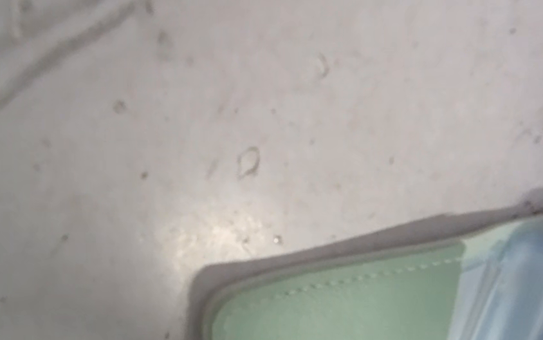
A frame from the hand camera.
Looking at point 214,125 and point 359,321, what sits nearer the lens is point 214,125.
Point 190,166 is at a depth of 6.4 centimetres.
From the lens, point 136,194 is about 6.2 centimetres away.
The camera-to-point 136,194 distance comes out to 6.2 centimetres.
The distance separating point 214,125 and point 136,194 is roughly 1.5 centimetres.
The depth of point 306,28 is 6.5 centimetres.
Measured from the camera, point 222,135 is 6.5 centimetres away.
